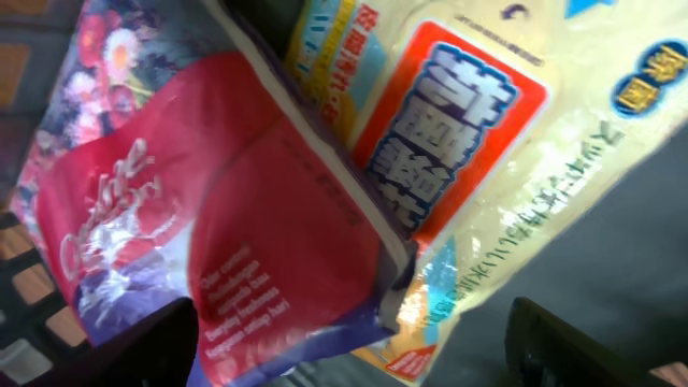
How far apart sideways are the gripper tips and the red packet at pixel (x=215, y=237), and in what direction?
=> 0.034 m left
Gripper needs to go left or right to reach the yellow packet at pixel (x=516, y=140)?
=> right
Camera distance of the red packet at pixel (x=215, y=237)?
=> 0.092 m
Up or down, and how much, to bring the fingers in line with the red packet at pixel (x=215, y=237) in the wrist camera picture?
=> 0.022 m up
In the wrist image, what vertical offset does the yellow packet at pixel (x=516, y=140) have from the end effector's pointing axis?
=> 0.040 m up
The yellow packet at pixel (x=516, y=140) is how far from the camera?
=> 0.108 m
